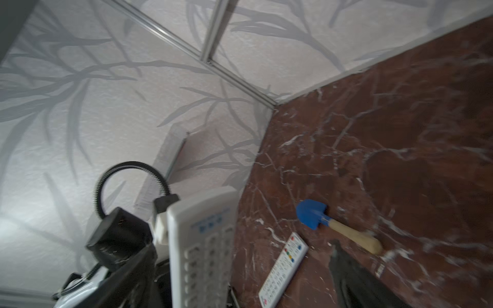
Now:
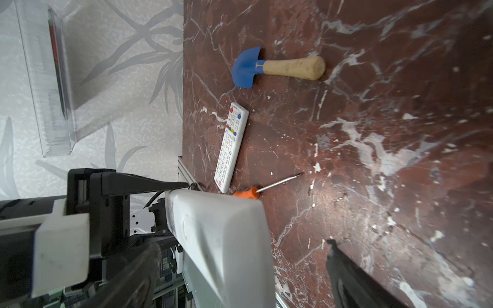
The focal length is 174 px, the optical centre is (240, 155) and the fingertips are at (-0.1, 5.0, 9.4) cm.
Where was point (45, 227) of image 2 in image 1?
out of view
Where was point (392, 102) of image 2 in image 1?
[440, 303]
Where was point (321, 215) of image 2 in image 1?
out of view
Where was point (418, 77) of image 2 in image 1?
[458, 293]
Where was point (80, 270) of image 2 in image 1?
out of view
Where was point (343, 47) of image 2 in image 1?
[395, 240]
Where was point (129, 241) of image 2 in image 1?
out of view
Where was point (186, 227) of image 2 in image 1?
out of view
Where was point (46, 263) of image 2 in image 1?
out of view
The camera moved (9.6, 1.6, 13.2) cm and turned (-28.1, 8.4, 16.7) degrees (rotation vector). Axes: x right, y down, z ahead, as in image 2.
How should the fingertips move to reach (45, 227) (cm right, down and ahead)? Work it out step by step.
Same point in image 1: out of view, so can't triangulate
Depth ≈ 8.9 cm
Right of the camera ≈ -10.1 cm
Down from the camera ≈ 3.5 cm
From the fingertips = (right, down, depth) − fingertips = (-10.1, 3.5, 8.9) − (-0.1, 5.0, 9.4) = (-10.0, -1.5, -0.5) cm
If I closed now, would that point be between the fingertips? no
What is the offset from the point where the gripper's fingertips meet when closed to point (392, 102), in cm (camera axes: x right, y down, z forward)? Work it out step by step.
Same point in image 1: (440, 303)
Lens distortion: small, but non-square pixels can throw off triangulation
Depth ≈ 15.1 cm
Right of the camera ≈ 13.3 cm
Down from the camera ≈ -4.3 cm
From the fingertips = (right, down, depth) − fingertips = (13.3, -4.3, 15.1) − (-0.1, 5.0, 9.4) = (13.4, -9.3, 5.7) cm
If I closed now, would that point be between the fingertips? no
